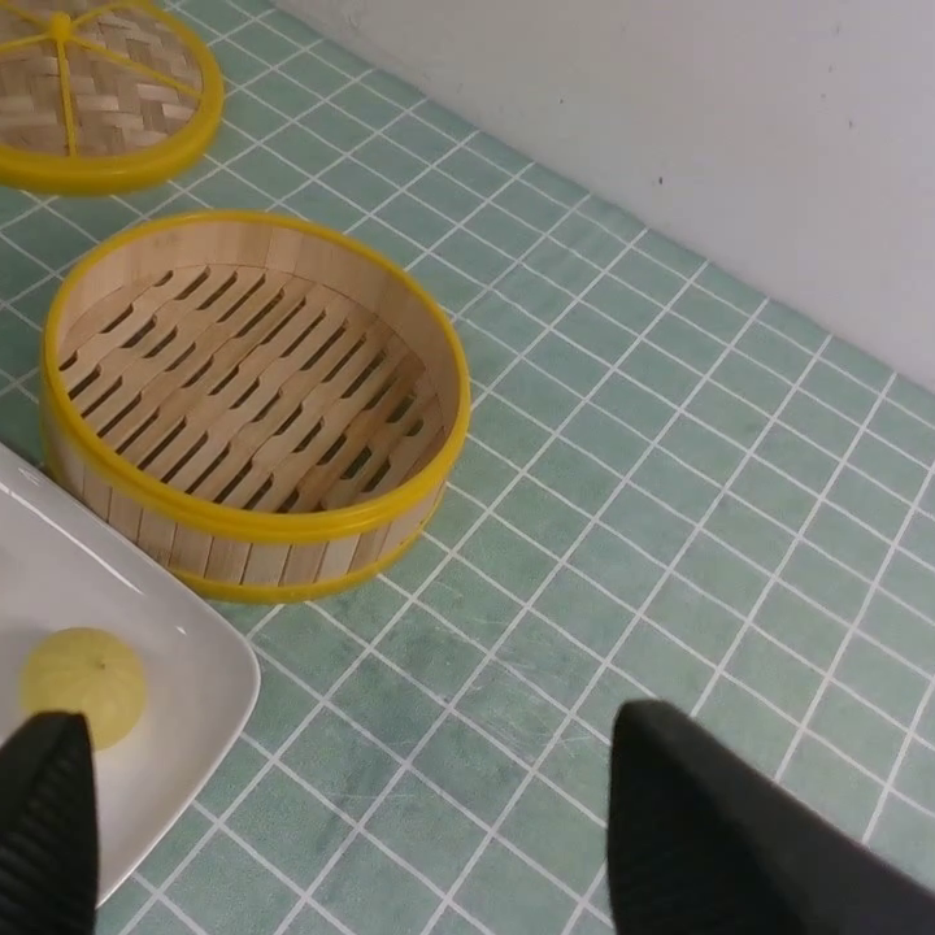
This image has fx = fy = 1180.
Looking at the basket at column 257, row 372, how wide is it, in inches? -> 8.9 in
